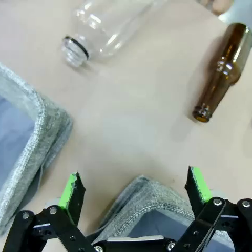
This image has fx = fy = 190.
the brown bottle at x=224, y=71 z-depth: 0.239 m
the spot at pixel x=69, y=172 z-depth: 0.241 m
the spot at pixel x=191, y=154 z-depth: 0.262 m
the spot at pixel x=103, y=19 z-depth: 0.272 m
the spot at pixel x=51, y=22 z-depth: 0.262 m
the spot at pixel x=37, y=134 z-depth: 0.144 m
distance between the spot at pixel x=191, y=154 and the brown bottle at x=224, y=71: 0.128 m
